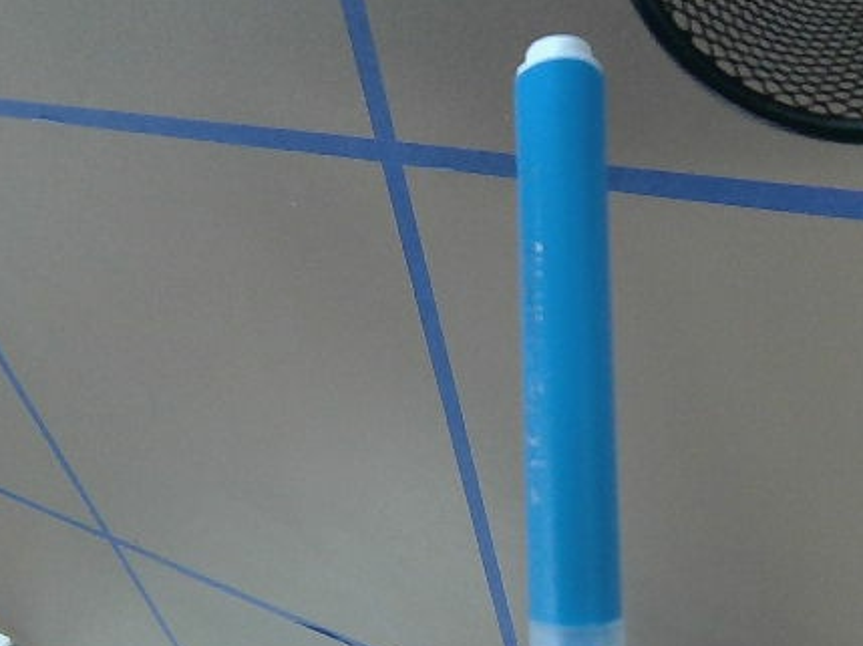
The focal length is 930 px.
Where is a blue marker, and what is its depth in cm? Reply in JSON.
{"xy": [576, 612], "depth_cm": 14.3}
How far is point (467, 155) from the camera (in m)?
0.344
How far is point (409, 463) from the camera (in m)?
0.487
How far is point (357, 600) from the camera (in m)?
0.620
